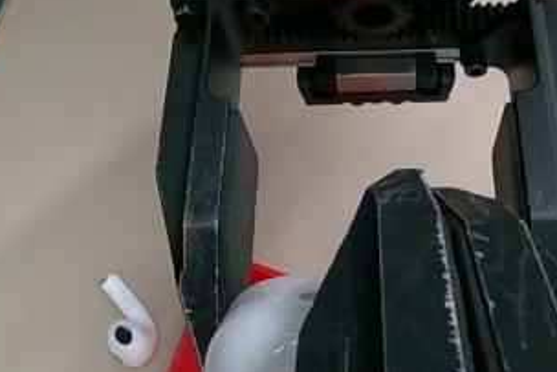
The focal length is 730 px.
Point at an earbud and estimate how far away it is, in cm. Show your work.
Location: (132, 336)
Edge pixels: (125, 284), (136, 366)
Size in the image = sqrt((136 - 125)^2 + (366 - 284)^2) = 83 px
Physical size ≈ 2.7 cm
Distance = focal length * physical size / size in the image = 730 * 2.7 / 83 = 23.7 cm
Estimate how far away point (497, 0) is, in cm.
14.6
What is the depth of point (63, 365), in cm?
22.7
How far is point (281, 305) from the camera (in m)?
0.11
